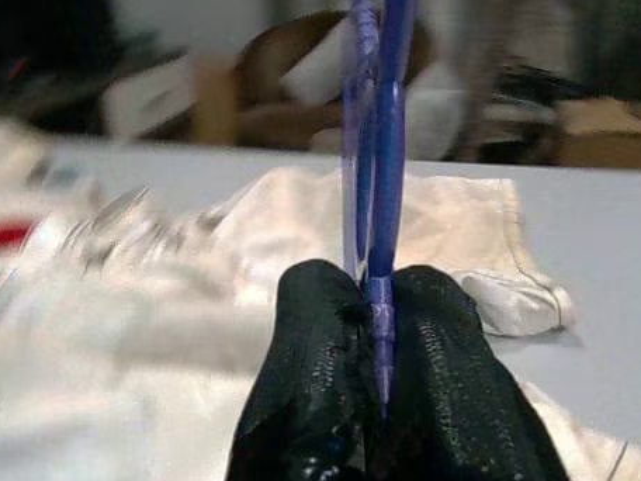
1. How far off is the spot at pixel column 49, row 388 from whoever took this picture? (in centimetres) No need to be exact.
24 centimetres
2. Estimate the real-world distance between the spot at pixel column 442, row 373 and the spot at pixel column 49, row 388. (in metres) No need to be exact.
0.22 metres
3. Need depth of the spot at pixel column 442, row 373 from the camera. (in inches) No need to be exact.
3 inches
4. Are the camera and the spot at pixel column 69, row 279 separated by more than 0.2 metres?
Yep
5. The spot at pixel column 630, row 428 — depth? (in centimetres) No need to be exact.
29 centimetres
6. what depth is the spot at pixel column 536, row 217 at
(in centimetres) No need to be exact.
51 centimetres
